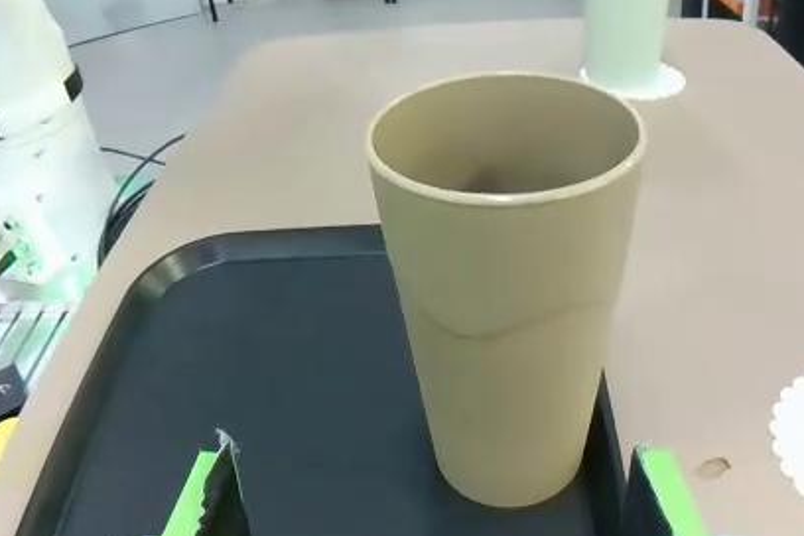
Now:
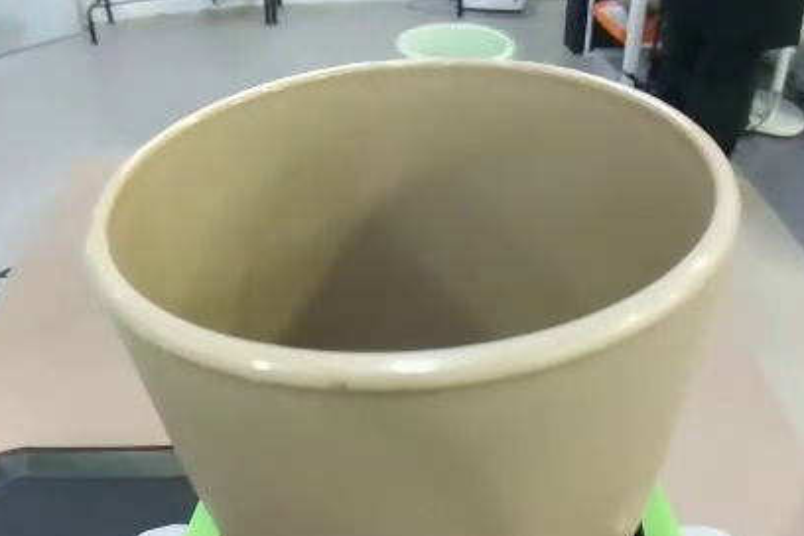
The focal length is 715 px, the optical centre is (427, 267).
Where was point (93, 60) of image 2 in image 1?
[214, 36]
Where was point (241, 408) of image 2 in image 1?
on the gripper
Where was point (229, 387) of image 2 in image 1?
on the gripper
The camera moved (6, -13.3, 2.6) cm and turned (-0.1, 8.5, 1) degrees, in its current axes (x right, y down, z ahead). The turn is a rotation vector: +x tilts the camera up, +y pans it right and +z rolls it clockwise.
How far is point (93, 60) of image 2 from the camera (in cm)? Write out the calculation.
In image 1: (214, 36)
Lens distortion: too large to triangulate
Depth by eye ≈ 326.7 cm
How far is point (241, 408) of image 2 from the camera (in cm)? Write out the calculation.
In image 1: it moves with the camera, so can't triangulate
Depth by eye ≈ 6.4 cm
